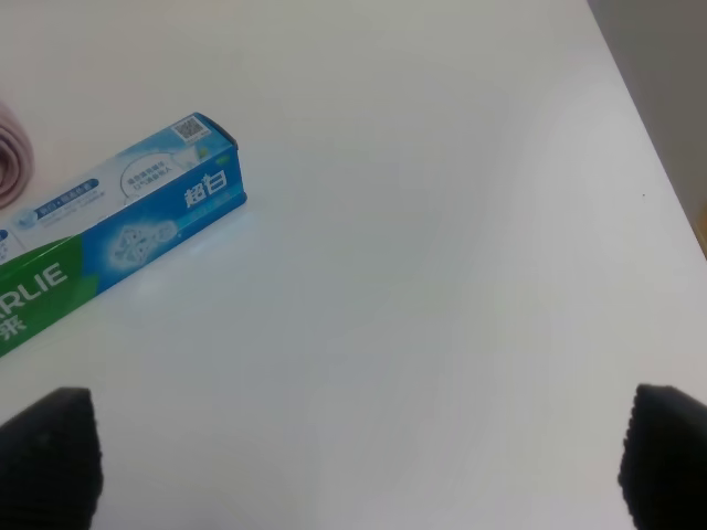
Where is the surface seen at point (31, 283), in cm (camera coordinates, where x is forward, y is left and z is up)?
(38.4, 18.3, -0.8)

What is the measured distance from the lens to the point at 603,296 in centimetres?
43.3

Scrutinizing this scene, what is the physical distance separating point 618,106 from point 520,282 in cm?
20.1

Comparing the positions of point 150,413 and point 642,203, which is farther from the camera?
point 642,203

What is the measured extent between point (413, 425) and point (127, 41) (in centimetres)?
42.2

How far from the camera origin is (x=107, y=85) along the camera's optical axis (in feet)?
1.804

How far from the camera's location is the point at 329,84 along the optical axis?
0.556 m

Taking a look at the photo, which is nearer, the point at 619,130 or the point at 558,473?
the point at 558,473

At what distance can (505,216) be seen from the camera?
1.549 ft

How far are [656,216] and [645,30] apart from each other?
1.163ft

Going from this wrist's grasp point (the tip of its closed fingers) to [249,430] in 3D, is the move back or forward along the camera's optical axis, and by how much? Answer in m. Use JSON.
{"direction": "forward", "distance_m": 0.260}

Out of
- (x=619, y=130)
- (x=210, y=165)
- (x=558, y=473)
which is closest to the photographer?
(x=558, y=473)

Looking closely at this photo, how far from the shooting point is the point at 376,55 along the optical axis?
579mm

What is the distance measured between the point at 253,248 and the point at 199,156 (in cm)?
7.1

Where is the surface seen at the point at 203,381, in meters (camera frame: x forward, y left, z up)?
(0.396, 0.087, -0.067)

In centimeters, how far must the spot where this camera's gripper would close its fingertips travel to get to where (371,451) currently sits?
26.2

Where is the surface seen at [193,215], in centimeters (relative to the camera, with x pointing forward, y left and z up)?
(45.0, 10.6, 3.6)

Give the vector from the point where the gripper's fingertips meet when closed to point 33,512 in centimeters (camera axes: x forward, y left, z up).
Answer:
(-2.9, 4.7, -0.2)

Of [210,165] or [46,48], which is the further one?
[46,48]

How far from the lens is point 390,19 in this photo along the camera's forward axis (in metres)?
0.609

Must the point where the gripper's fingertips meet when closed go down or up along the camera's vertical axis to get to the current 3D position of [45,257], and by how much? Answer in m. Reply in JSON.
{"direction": "up", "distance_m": 0.037}

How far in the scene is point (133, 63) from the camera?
56.8 centimetres

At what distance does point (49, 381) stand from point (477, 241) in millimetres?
286

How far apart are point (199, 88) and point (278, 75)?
67 millimetres

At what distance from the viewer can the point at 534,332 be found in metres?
0.416

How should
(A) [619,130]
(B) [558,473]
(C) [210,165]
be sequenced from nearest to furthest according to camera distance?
(B) [558,473] < (C) [210,165] < (A) [619,130]

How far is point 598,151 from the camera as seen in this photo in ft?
1.675
